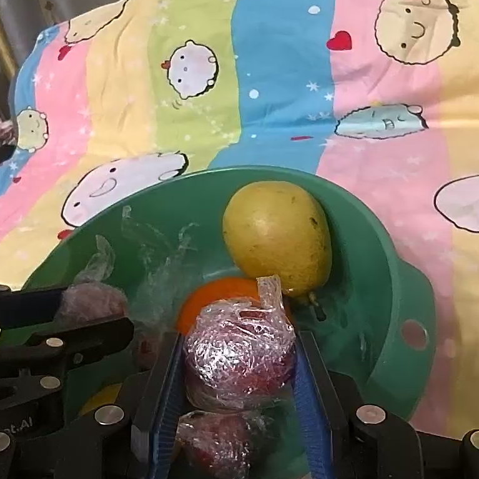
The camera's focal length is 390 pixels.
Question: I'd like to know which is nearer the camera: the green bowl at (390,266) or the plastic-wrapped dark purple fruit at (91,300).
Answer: green bowl

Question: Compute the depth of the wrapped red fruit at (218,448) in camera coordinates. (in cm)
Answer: 15.5

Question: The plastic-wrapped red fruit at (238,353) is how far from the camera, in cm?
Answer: 10.3

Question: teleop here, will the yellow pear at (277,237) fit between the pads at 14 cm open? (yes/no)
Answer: yes

